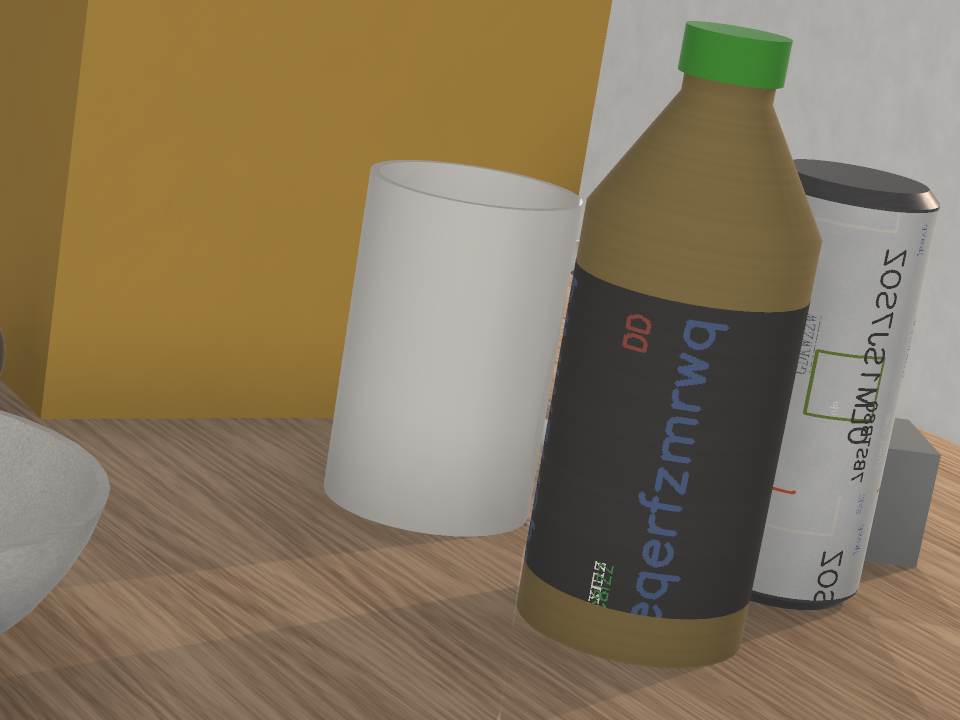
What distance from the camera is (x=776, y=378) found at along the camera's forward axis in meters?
0.63

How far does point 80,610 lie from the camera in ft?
2.01

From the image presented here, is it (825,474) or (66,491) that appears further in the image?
(825,474)

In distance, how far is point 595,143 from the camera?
5559 mm

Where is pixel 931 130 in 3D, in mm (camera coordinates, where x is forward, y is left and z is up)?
(4503, -902, 458)

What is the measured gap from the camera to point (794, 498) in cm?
69.0

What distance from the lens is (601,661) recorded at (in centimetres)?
63.6

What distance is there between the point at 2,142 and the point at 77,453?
24.6 cm

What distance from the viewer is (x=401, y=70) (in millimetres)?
794

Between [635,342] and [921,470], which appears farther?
[921,470]

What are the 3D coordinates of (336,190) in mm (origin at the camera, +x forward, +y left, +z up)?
(796, 51, 60)

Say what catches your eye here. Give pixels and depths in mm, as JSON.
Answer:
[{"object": "mug", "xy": [450, 346], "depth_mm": 701}]

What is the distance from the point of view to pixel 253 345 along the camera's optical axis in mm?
799

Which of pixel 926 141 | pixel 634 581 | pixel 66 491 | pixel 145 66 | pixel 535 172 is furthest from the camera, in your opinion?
pixel 926 141

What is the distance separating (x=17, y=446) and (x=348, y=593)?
0.355ft

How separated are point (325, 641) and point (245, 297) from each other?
203mm

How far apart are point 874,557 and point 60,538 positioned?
326mm

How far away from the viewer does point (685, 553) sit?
24.80 inches
